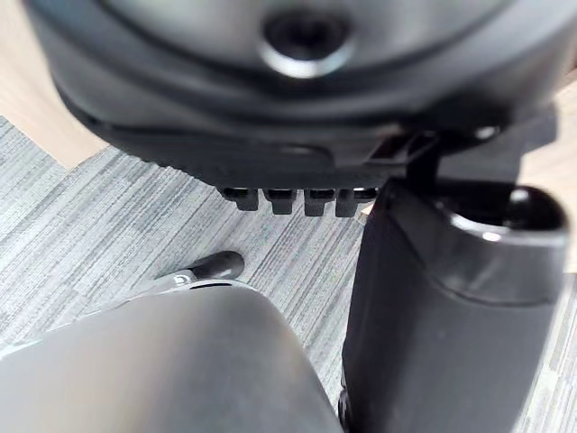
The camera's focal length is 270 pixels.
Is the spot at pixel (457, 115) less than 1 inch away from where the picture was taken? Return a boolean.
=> false
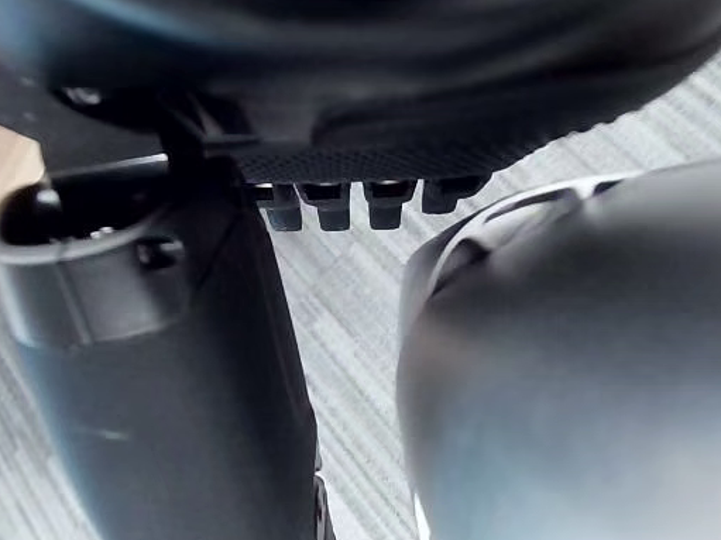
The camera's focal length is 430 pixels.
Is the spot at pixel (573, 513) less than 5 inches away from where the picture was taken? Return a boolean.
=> true
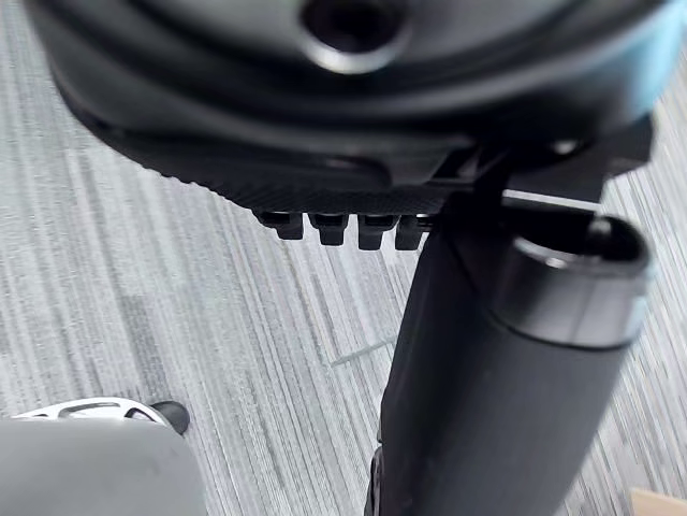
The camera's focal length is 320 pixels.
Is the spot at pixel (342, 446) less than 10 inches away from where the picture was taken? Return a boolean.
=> false
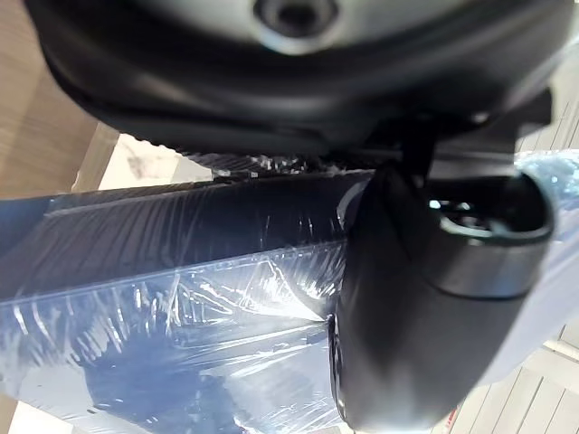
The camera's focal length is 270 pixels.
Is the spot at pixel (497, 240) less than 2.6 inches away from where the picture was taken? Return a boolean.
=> true
